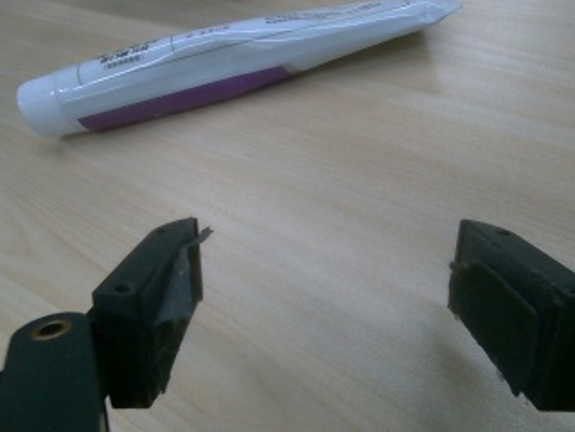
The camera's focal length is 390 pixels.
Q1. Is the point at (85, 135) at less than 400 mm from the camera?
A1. Yes

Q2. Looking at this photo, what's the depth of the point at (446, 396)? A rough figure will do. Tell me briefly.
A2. The point at (446, 396) sits about 110 mm away.

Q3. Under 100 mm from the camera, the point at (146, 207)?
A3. No

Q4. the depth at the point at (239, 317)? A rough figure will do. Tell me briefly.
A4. It's about 134 mm away.

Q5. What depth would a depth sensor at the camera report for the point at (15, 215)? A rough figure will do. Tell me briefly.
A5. Around 179 mm.

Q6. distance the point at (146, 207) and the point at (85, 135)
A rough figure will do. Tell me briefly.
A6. That's roughly 65 mm.

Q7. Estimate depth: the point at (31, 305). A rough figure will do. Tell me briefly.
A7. The depth is 152 mm.

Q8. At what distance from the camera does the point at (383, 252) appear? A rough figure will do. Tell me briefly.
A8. Roughly 135 mm.

